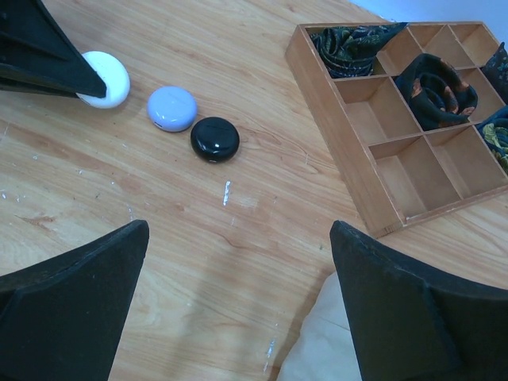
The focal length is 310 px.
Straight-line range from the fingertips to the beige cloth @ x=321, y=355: 146 mm.
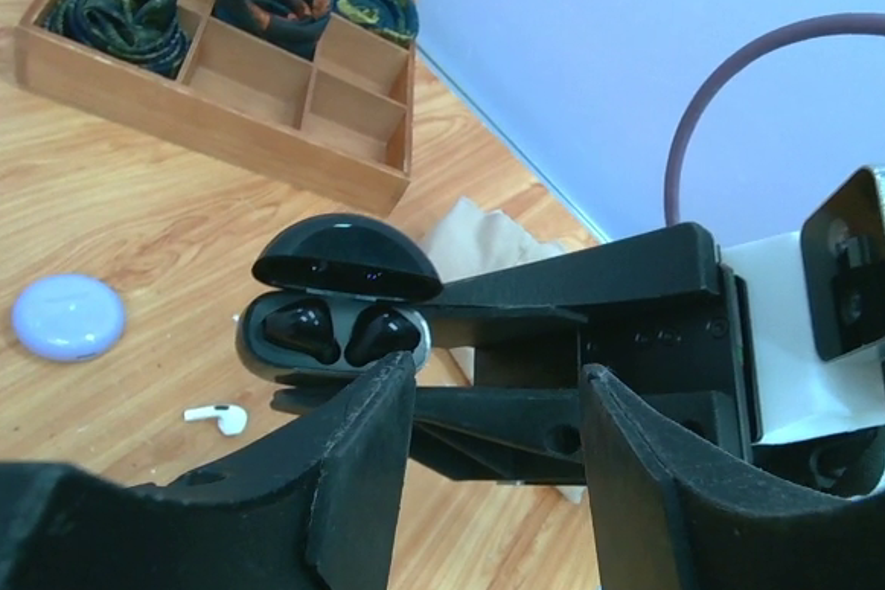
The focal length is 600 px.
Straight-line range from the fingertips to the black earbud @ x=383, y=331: 29 mm.
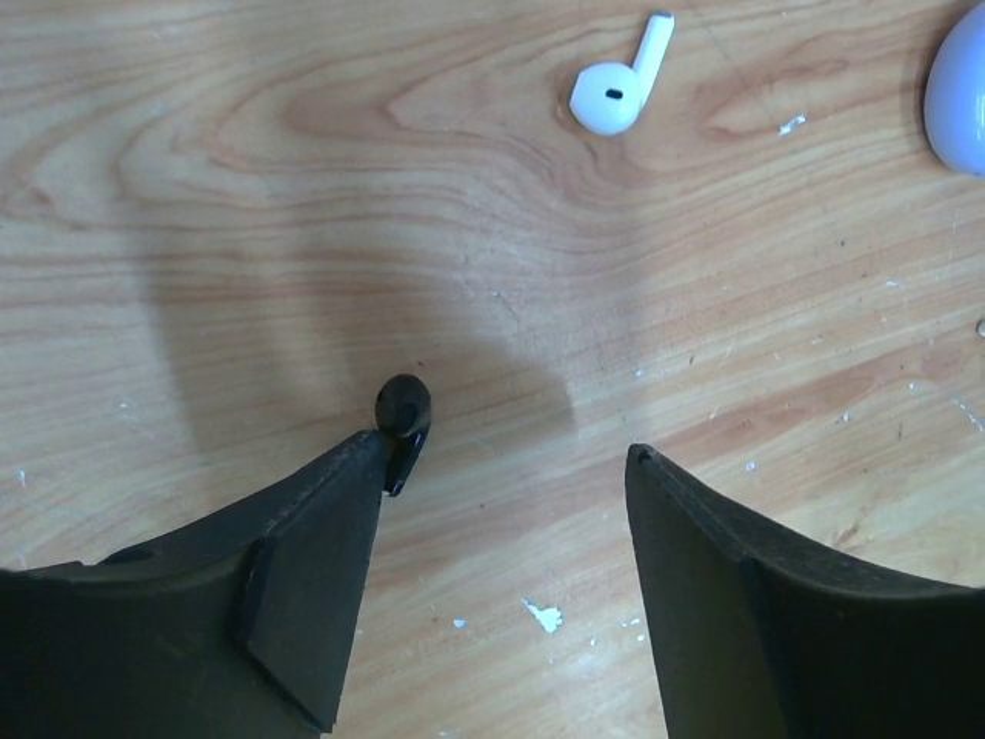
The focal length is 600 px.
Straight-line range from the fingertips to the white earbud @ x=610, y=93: 88 mm.
